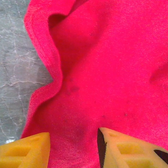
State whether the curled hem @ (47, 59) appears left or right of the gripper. Left.
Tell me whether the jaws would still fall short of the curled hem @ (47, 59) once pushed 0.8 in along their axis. Yes.
